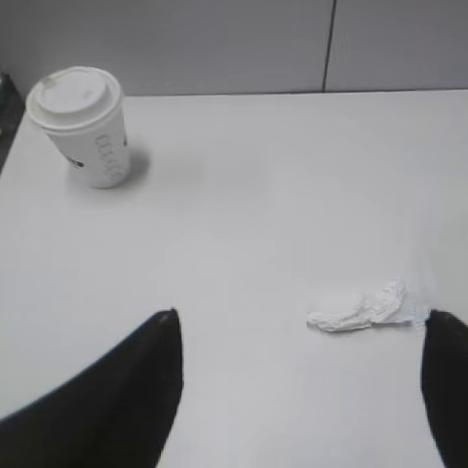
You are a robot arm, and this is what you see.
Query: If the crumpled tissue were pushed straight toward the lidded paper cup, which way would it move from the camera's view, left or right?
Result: Left.
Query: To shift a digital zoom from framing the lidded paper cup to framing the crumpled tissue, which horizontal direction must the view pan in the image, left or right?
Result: Right.
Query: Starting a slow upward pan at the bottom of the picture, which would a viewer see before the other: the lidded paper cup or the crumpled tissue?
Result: The crumpled tissue.
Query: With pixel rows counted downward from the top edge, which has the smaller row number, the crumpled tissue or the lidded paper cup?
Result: The lidded paper cup.
